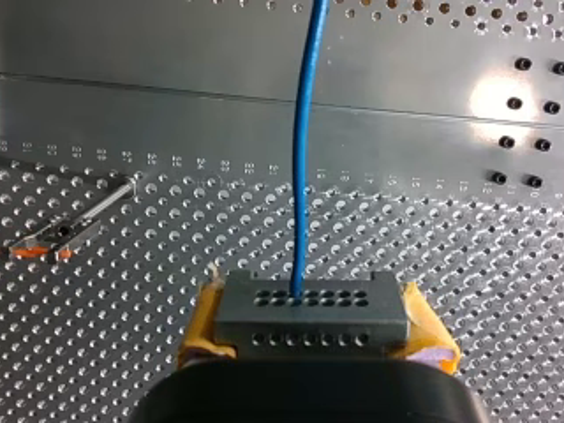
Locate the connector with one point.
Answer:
[311, 309]

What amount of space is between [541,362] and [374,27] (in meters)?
0.337

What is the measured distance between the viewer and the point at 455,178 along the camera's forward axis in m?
0.437

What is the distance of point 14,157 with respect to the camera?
0.445 metres

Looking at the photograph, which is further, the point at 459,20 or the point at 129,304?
the point at 129,304

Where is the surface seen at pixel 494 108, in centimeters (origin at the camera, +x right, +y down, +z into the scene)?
(16.9, -8.2, 42.0)

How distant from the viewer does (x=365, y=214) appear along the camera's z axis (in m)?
0.448

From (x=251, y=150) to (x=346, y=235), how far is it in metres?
0.108

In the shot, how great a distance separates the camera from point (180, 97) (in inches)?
16.83

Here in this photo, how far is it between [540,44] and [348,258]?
22.7 cm

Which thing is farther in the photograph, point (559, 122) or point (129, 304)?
point (129, 304)

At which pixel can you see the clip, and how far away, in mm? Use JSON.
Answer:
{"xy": [46, 245], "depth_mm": 305}

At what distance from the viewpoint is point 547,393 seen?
49.1 cm

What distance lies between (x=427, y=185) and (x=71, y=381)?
372 millimetres

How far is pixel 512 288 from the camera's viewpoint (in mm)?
464

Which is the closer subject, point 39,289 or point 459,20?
point 459,20

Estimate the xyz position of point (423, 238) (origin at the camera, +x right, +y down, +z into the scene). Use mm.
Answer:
(123, 24, 453)

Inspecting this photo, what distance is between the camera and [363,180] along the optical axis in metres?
0.440

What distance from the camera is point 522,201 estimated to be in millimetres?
441
